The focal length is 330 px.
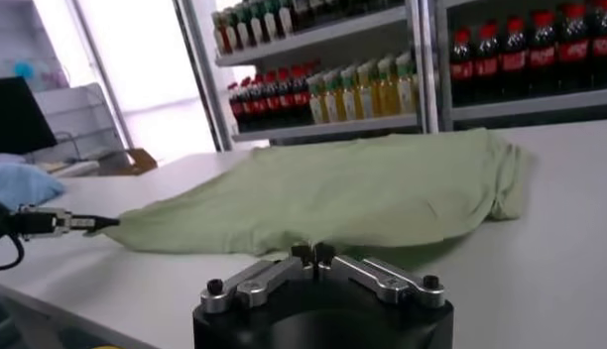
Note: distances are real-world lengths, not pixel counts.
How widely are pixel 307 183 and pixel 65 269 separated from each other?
14.90 inches

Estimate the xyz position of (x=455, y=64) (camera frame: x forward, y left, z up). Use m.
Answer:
(1.055, -0.489, 0.352)

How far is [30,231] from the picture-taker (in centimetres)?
42.2

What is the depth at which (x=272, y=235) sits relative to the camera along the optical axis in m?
0.396

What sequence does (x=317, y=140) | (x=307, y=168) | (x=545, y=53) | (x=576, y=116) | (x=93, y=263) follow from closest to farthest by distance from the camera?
(x=93, y=263)
(x=307, y=168)
(x=545, y=53)
(x=576, y=116)
(x=317, y=140)

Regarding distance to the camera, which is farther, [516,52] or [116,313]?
[516,52]

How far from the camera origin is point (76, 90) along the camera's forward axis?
10.005ft

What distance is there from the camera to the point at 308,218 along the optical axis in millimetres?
437

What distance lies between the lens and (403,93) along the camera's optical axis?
1171mm

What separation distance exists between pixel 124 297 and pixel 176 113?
256.4cm

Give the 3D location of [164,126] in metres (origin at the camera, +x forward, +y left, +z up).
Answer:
(2.822, 1.196, 0.412)

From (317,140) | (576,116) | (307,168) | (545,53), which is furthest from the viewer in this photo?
(317,140)

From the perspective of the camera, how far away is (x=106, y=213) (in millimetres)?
691

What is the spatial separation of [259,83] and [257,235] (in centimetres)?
118.6

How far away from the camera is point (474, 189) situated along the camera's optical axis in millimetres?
405

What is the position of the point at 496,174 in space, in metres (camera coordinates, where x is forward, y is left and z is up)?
(0.428, -0.253, 0.001)

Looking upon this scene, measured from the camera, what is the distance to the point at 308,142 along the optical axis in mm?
1648

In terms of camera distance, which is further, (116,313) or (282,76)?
(282,76)

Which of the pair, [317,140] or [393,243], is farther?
[317,140]

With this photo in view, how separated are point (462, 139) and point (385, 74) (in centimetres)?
67.9

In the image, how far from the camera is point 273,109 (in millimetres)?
1456

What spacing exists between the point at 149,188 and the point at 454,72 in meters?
0.972

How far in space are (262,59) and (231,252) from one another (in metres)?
1.536
